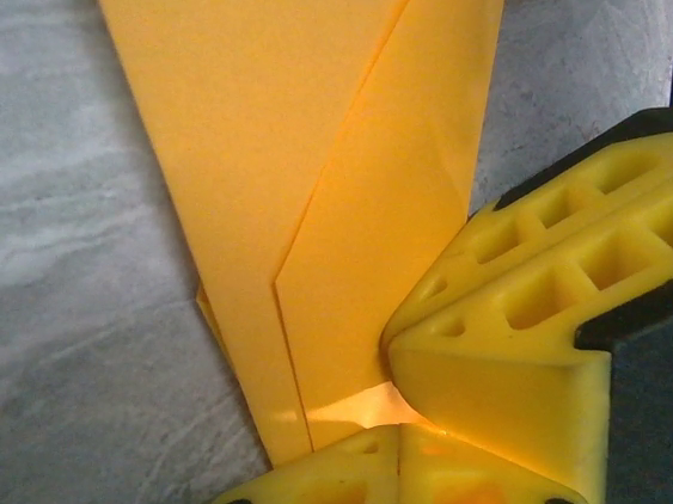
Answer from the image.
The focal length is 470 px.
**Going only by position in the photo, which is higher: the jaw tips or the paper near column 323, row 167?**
the paper near column 323, row 167

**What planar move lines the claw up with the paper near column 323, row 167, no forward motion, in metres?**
left 0.01 meters and up 0.06 meters

